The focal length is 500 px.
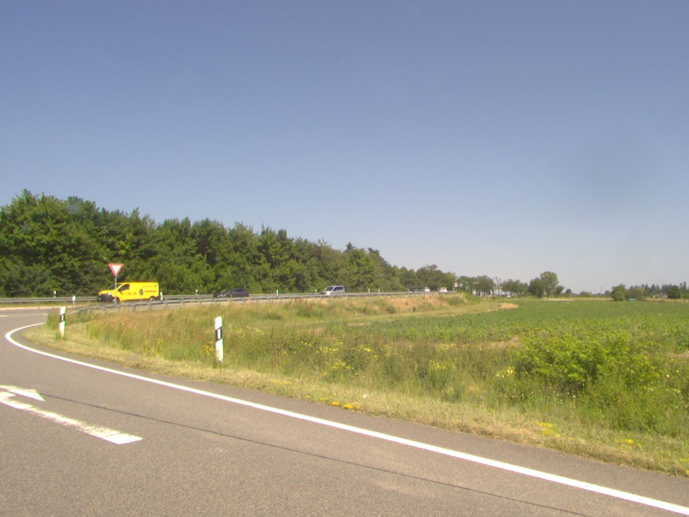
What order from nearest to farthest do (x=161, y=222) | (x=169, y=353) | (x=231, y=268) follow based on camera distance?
1. (x=169, y=353)
2. (x=161, y=222)
3. (x=231, y=268)

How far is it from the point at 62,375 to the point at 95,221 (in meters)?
51.9

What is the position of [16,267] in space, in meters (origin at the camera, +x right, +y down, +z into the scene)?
(-29.66, 0.88, 48.16)

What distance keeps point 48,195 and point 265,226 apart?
2892 cm

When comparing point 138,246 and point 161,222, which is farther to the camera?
point 161,222

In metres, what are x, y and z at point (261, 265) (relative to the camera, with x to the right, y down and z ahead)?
(-11.26, 1.00, 70.23)

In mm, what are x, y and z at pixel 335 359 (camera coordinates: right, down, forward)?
(-172, 2020, 10400)

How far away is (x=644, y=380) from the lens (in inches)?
285

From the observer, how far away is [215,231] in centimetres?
6859

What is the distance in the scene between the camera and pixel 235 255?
2661 inches

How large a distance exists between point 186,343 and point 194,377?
4306mm

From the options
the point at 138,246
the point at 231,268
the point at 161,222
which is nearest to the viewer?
the point at 138,246

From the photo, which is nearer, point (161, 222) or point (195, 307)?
point (195, 307)

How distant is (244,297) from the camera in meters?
47.2

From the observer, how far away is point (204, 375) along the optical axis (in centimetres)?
902

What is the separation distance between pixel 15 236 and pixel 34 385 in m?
47.5

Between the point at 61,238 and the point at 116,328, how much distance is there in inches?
1467

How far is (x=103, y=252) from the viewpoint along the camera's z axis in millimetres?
54664

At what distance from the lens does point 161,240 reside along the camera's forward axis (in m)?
62.4

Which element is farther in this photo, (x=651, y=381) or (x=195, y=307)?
(x=195, y=307)

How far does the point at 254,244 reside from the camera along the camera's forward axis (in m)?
73.6

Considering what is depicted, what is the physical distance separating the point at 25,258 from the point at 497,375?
5130cm

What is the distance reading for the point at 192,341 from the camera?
15.2 metres
